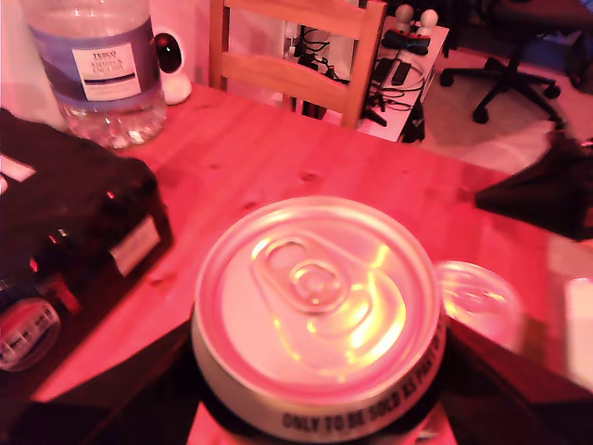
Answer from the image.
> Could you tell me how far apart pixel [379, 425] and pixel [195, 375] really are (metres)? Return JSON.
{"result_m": 0.053}
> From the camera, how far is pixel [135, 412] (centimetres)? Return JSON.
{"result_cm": 8.5}
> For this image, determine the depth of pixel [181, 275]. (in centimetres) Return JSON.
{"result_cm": 49.9}
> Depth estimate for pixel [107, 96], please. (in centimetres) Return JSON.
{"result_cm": 57.4}
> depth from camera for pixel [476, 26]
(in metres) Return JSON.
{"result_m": 2.626}
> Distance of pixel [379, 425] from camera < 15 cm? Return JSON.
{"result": true}
